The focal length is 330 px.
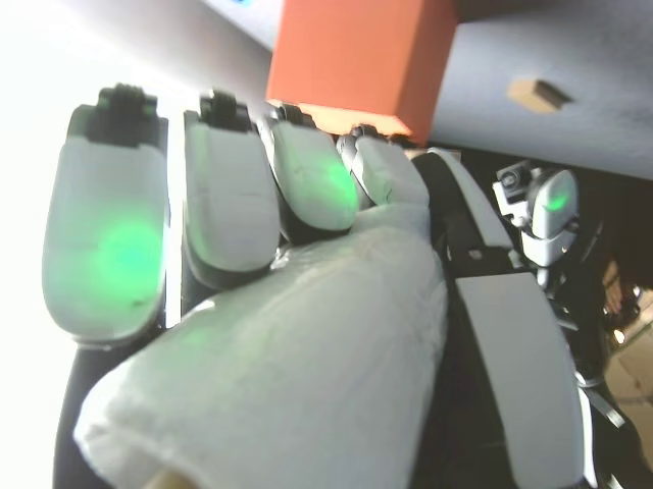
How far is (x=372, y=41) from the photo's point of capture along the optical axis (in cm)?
19.4

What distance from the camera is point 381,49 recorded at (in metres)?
0.192

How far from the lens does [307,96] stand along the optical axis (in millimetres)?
210
